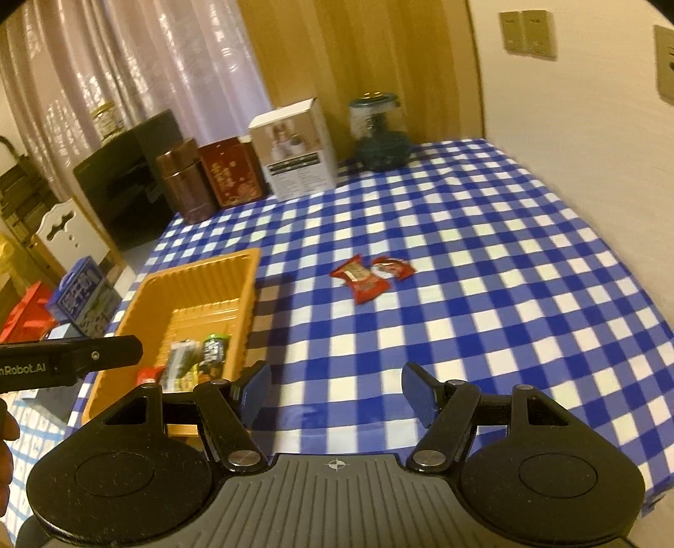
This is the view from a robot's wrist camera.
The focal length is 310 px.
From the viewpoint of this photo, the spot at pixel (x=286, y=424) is 29.6 centimetres away.
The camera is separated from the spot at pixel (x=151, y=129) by 77.3 centimetres.
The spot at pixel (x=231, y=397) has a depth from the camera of 9.3 centimetres.
